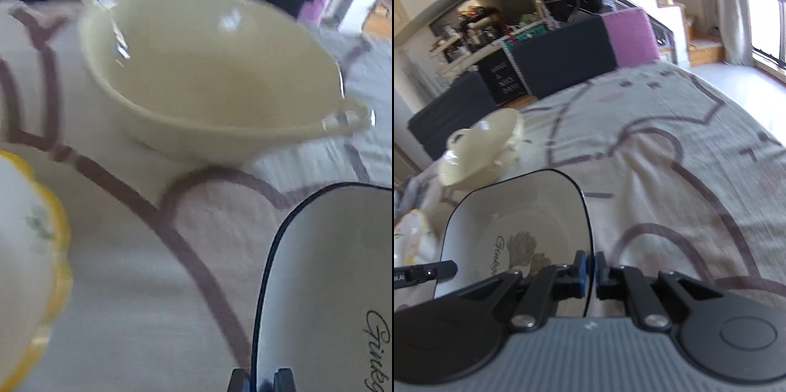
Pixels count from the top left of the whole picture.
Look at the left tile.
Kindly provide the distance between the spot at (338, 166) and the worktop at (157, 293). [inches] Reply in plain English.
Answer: I'd say 6.7 inches.
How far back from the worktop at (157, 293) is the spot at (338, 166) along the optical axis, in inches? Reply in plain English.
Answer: The gap is 3.7 inches.
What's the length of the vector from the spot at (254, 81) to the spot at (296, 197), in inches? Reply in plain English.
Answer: Estimated: 4.0 inches.
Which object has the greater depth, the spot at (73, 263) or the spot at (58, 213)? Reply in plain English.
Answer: My answer is the spot at (73, 263).
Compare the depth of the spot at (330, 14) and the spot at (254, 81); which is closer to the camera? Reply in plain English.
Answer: The closer one is the spot at (254, 81).
